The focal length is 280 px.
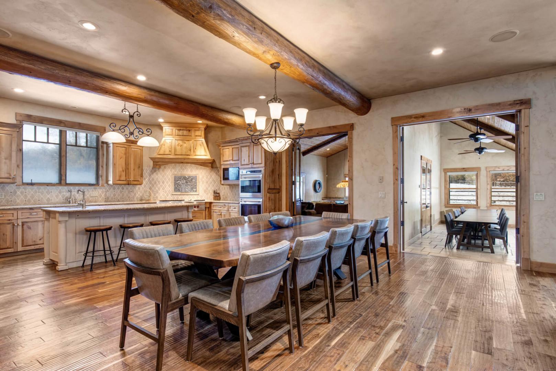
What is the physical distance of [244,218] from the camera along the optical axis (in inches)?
151

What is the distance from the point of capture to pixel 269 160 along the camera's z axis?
21.7 feet

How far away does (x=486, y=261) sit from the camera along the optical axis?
15.7ft

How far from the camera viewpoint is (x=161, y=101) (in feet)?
16.7

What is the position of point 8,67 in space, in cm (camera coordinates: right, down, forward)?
(-340, -149, 356)

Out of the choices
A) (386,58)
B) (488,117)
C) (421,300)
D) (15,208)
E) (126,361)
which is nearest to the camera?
(126,361)

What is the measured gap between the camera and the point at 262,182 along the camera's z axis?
21.4ft

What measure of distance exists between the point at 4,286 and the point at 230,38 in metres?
4.08

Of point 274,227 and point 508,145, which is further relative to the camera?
point 508,145

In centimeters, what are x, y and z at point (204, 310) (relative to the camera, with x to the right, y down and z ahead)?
(-50, 85, 192)

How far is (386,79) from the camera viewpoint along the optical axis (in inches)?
177

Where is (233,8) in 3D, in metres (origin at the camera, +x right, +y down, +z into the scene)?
(-0.41, -1.61, 2.58)

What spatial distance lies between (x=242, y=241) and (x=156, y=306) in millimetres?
882

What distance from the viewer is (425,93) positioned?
16.4ft

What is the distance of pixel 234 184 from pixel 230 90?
11.4 feet

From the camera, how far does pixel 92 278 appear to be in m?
3.83

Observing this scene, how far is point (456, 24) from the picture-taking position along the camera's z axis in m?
2.95

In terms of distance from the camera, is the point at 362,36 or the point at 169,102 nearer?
the point at 362,36

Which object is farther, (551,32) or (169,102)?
(169,102)

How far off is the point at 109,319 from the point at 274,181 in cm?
451

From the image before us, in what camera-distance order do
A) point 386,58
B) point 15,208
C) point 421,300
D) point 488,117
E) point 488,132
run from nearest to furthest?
point 421,300, point 386,58, point 15,208, point 488,117, point 488,132

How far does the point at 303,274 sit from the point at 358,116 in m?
4.30

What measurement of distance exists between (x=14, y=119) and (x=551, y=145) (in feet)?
30.6
